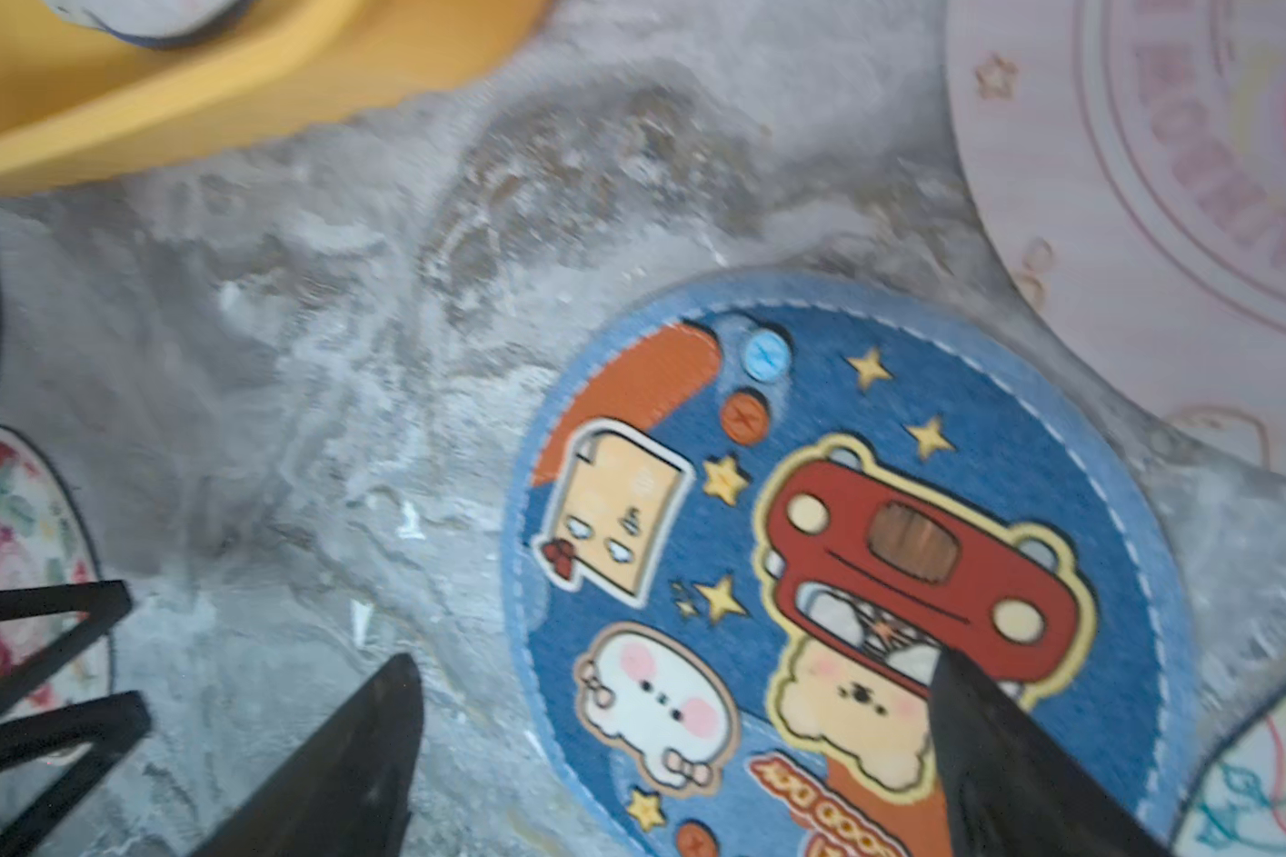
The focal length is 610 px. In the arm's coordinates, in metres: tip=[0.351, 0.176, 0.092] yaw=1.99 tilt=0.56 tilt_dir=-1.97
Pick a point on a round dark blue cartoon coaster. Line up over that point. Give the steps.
Round dark blue cartoon coaster: pixel (810, 490)
Spot straight below the gripper: (801, 522)
Gap right in the picture: about 0.003 m
Gap up in the picture: about 0.009 m
Picture right, in the arm's axes = (cos(yaw), sin(yaw)) = (cos(1.99), sin(1.99)) = (-0.407, 0.913)
Picture up, in the arm's axes = (-sin(yaw), cos(yaw)) = (-0.913, -0.407)
Move = gap right * picture right + gap up * picture up = 0.003 * (-0.407, 0.913) + 0.009 * (-0.913, -0.407) = (-0.009, -0.001) m
New position = tip + move = (0.351, 0.176) + (-0.009, -0.001) = (0.342, 0.175) m
Distance to move = sqrt((-0.009)^2 + (-0.001)^2) = 0.009 m
Already lined up (within 0.02 m)? 0.009 < 0.02, so yes
